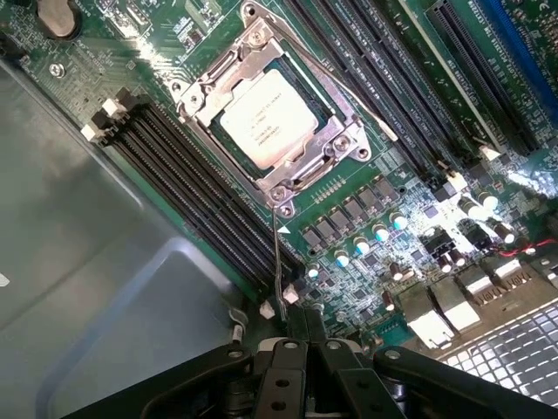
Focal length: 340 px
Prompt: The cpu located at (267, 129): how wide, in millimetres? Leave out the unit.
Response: 43

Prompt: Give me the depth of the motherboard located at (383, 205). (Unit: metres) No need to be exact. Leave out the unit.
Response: 0.20

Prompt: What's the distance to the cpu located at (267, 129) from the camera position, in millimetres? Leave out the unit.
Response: 187

